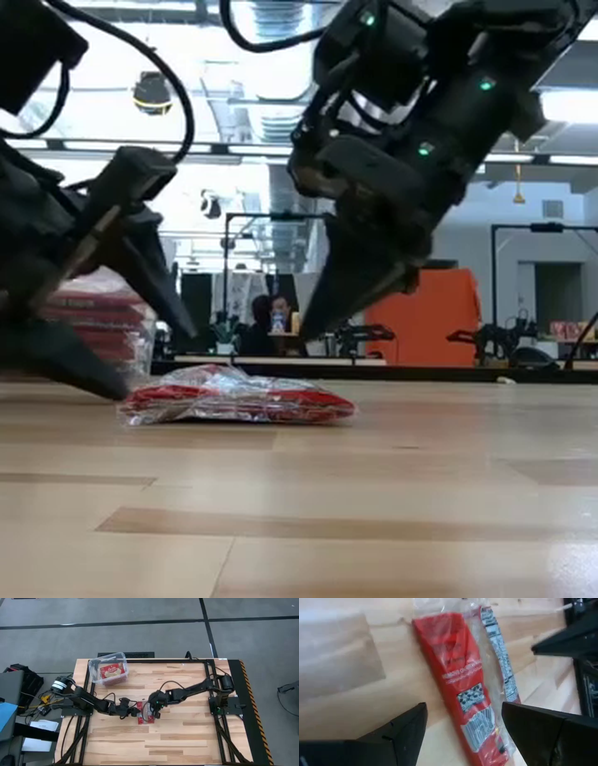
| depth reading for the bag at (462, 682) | 13 centimetres |
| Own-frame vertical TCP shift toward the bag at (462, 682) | up |
